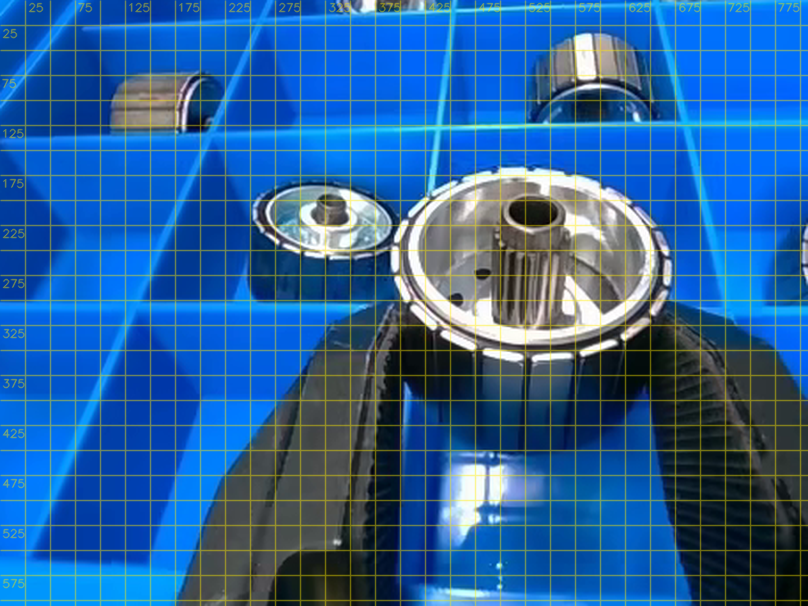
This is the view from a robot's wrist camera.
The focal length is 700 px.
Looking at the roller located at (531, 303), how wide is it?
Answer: 3.2 cm
